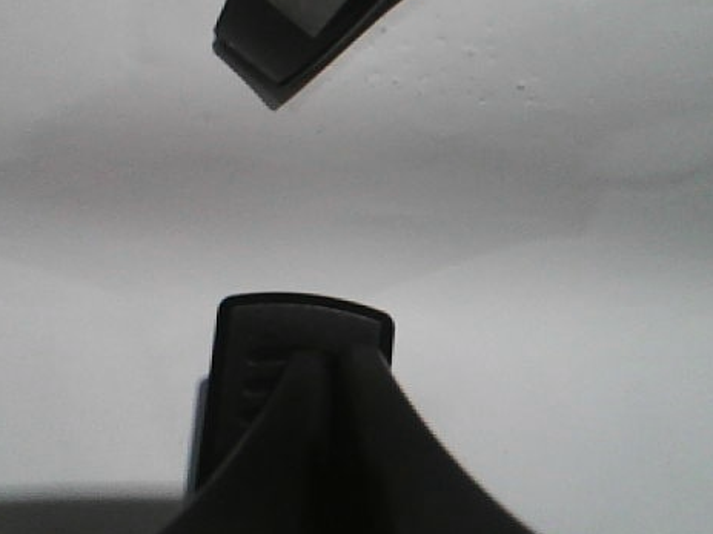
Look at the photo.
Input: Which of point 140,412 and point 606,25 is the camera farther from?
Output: point 606,25
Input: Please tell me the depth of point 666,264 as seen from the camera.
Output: 234 mm
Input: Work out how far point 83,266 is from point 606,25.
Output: 191 mm
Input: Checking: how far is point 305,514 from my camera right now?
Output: 76 mm
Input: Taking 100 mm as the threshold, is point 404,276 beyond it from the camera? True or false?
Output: true
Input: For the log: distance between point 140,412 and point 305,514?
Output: 136 mm
